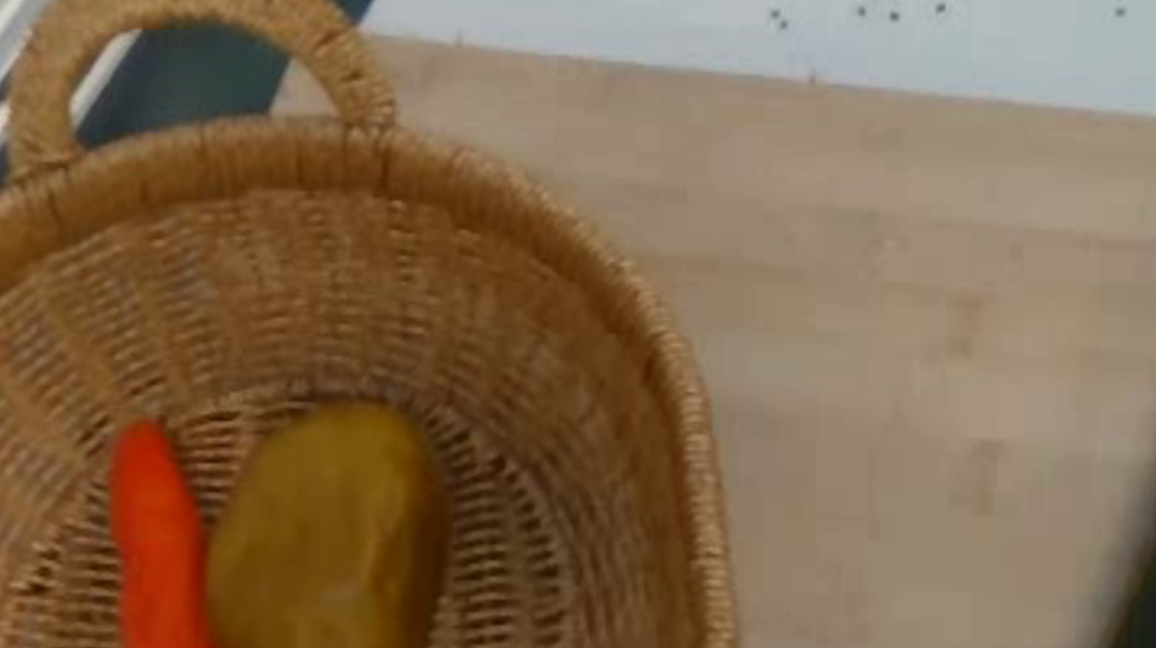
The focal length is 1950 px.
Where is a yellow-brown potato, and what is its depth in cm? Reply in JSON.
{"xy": [331, 542], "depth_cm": 50.7}
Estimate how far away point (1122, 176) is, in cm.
59.0
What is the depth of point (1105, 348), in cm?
56.5
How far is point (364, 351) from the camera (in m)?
0.585
